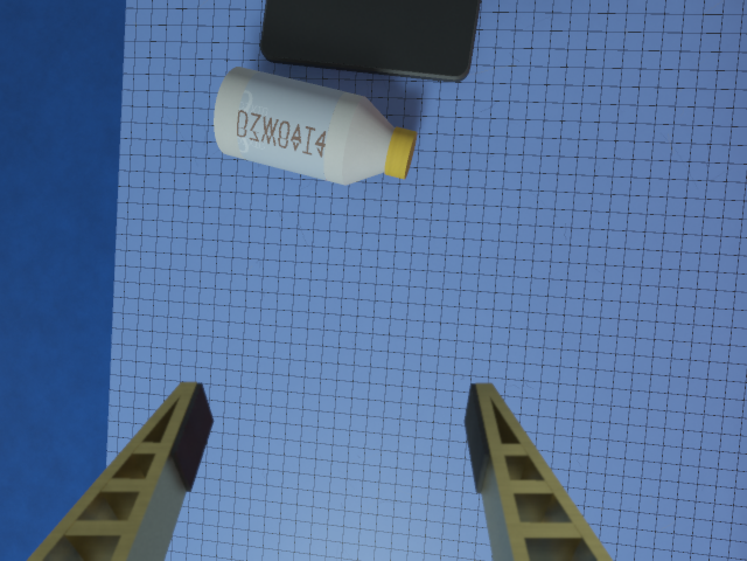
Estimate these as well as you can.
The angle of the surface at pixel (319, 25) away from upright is 90 deg.
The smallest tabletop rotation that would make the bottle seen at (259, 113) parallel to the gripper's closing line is 15 deg.
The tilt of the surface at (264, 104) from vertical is 84 deg.
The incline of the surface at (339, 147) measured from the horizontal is 23 deg.
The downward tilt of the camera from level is 83 deg.
